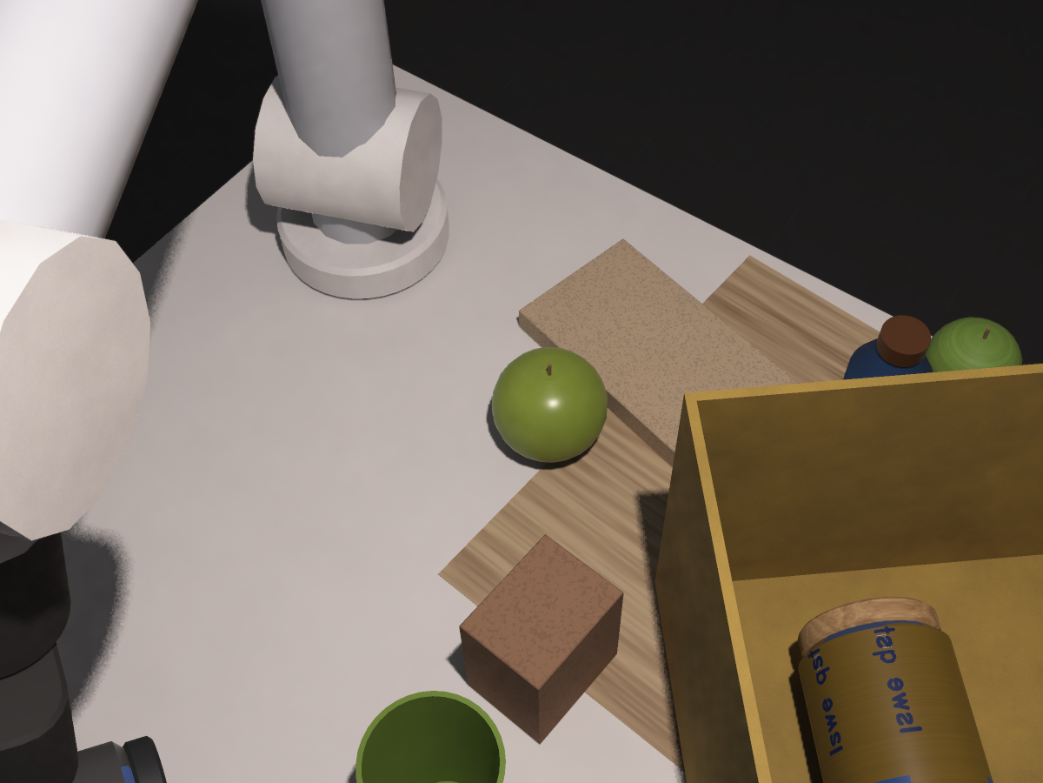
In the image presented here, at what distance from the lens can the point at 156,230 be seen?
6.872 ft

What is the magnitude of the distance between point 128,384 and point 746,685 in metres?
0.291

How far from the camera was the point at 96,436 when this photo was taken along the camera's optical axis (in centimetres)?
42.5

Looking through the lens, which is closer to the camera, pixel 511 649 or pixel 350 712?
pixel 511 649

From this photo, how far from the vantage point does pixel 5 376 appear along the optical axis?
1.196ft

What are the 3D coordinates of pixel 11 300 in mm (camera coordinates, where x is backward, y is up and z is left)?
(-362, 26, 149)

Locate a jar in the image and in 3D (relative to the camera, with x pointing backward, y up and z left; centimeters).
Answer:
(887, 696), at (-67.3, -16.5, -19.9)

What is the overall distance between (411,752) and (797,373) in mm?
398

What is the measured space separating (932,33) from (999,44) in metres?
0.124

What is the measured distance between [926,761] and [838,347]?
13.77 inches

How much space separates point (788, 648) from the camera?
0.782 meters

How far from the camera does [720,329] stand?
2.961 ft

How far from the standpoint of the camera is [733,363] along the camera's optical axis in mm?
885

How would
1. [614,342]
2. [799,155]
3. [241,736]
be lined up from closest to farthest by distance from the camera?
1. [241,736]
2. [614,342]
3. [799,155]

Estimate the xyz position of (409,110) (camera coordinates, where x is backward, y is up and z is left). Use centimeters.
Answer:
(-86.3, 19.5, 7.8)

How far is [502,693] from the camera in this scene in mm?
734

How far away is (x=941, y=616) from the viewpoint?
2.600 feet

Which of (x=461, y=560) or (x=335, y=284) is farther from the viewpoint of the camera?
(x=335, y=284)
